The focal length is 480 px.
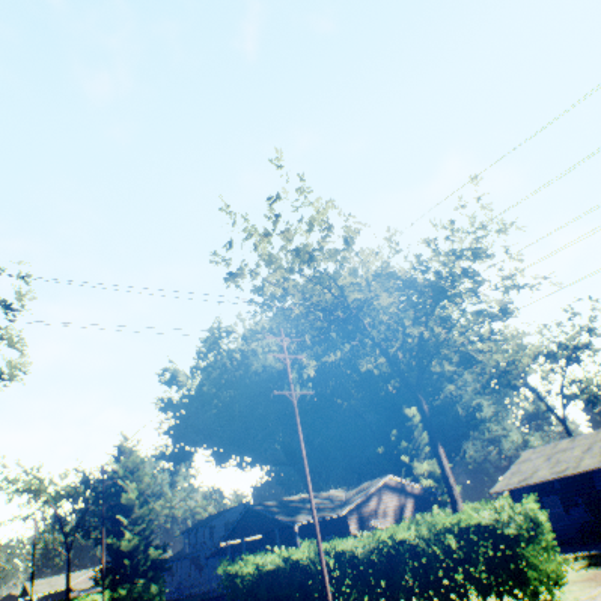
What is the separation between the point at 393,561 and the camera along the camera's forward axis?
1953 centimetres

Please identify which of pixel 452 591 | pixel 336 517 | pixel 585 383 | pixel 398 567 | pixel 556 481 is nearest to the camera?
pixel 452 591

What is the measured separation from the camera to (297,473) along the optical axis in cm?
7366

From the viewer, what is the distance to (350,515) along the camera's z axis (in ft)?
123

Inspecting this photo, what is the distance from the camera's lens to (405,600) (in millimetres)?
17810

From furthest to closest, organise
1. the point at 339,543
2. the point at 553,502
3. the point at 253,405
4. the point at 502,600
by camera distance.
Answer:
the point at 253,405 > the point at 553,502 > the point at 339,543 > the point at 502,600

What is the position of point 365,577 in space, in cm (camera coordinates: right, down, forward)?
(267, 1119, 1933)

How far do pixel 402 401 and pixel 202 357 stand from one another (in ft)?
107

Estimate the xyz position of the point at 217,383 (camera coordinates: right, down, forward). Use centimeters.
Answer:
(-1129, 1176, 6818)

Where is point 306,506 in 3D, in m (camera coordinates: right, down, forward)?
(0.62, 16.37, 38.13)

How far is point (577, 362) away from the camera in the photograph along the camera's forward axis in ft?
156

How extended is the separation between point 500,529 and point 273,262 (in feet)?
81.8

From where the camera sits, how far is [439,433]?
222 feet

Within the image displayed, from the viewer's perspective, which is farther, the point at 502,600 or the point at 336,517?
the point at 336,517

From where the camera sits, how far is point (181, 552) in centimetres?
8091

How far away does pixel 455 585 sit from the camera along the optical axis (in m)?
16.2

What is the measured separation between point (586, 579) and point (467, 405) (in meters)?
52.2

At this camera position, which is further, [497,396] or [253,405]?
[497,396]

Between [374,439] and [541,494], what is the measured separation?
34.2 metres

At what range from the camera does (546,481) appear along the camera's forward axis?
2716 centimetres

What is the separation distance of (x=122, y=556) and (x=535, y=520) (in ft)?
165

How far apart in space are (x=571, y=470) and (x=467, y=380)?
4294 centimetres

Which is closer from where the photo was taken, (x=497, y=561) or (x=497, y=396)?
(x=497, y=561)
